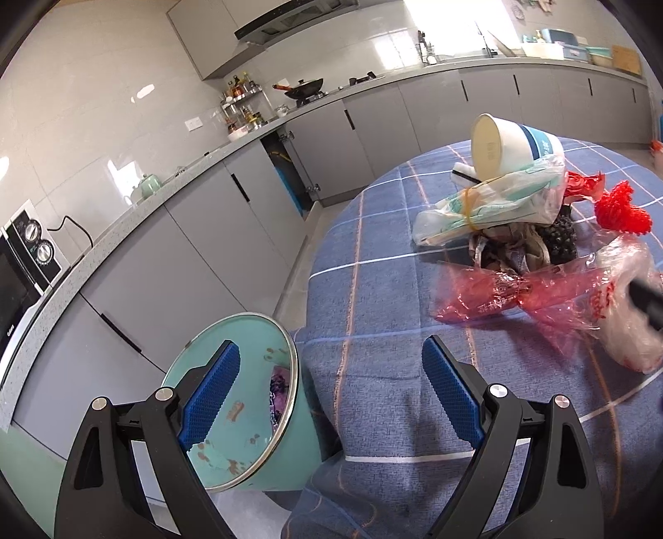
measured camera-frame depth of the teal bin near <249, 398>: 14.3 in.
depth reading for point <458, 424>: 2.7 in.
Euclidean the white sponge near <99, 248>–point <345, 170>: No white sponge in view.
